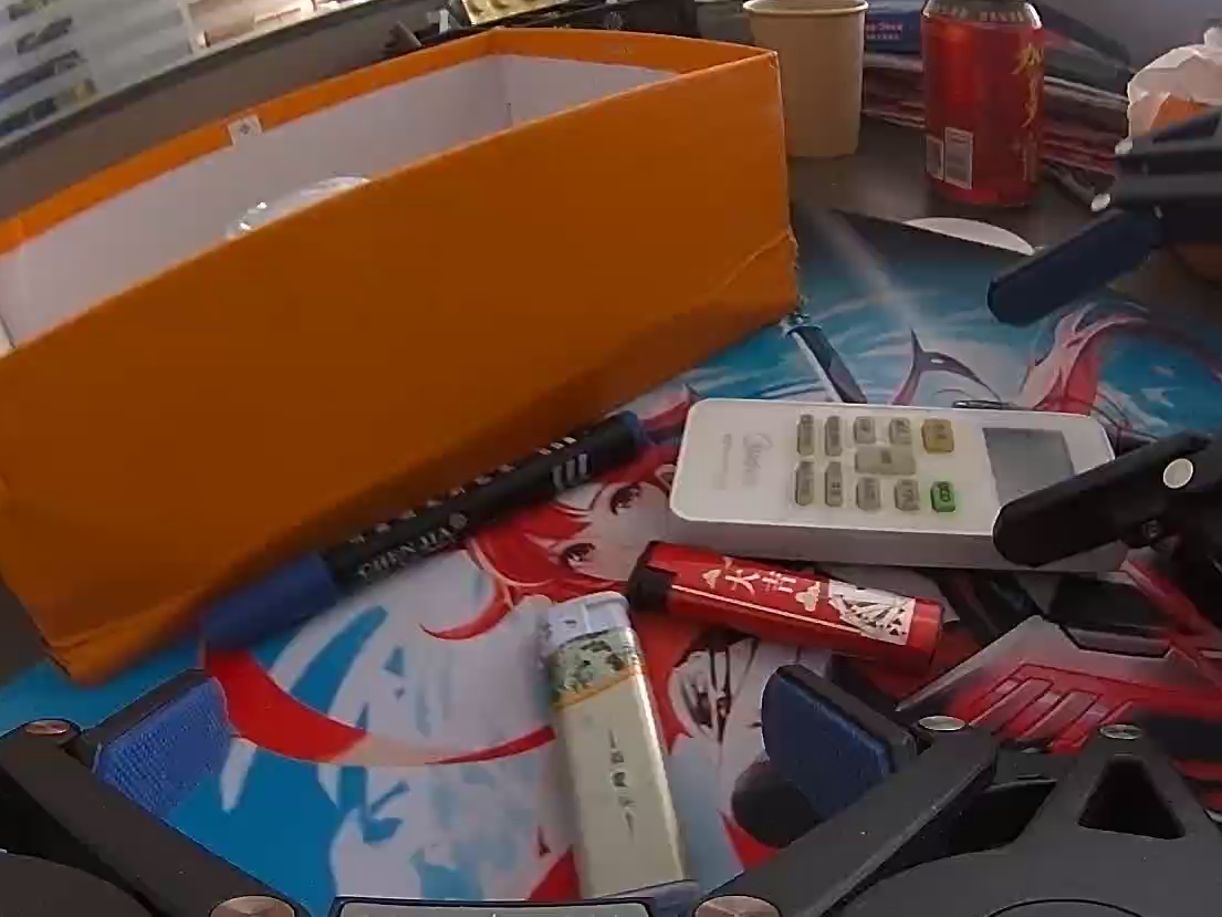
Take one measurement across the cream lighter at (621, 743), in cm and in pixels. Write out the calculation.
Real size ≈ 2.2 cm
Endpoints: (562, 753), (659, 737)
Size in the image = sqrt((659 - 562)^2 + (753 - 737)^2) = 98 px
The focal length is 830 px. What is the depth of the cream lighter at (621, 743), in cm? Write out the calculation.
Distance = focal length * real size / size in the image = 830 * 2.2 / 98 = 18.6 cm
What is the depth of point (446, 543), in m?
0.245
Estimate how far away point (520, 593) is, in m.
0.228
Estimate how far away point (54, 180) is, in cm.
39.8
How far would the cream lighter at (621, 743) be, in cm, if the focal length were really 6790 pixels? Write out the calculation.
Distance = focal length * real size / size in the image = 6790 * 2.2 / 98 = 152.4 cm
